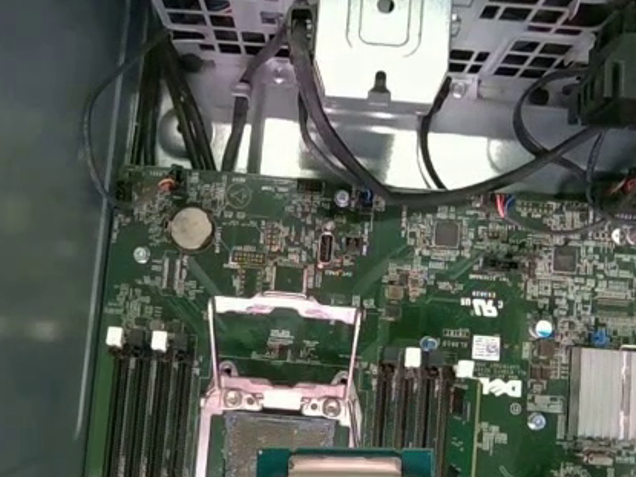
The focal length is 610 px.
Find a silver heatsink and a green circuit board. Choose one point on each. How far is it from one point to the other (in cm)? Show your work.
Silver heatsink: pixel (622, 388), depth: about 27.8 cm
Green circuit board: pixel (449, 281), depth: about 29.3 cm
Offset across the image: about 9.1 cm
Depth offset = 29.3 - 27.8 = 1.5 cm
Distance = sqrt(offset across the image^2 + depth offset^2) = sqrt(9.1^2 + 1.5^2) = 9.2 cm
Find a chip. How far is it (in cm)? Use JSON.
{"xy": [445, 230], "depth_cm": 29.5}
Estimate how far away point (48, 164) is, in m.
0.227
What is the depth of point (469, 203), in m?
0.296
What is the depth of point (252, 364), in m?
0.290
